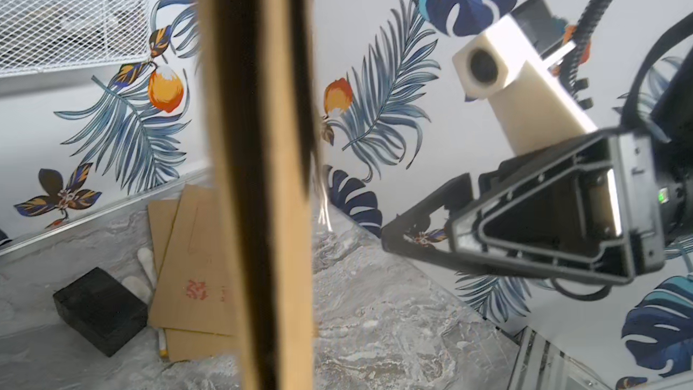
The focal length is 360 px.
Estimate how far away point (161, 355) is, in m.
0.51
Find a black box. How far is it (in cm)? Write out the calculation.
Location: (102, 311)
Endpoints: (70, 283), (133, 336)
Size in the image = √((133 − 70)² + (336 − 283)²) = 82 px
Physical size ≈ 10.9 cm
Depth = focal length × physical size / size in the image = 360 × 10.9 / 82 = 47.9 cm
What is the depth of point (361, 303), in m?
0.69
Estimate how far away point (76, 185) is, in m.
0.60
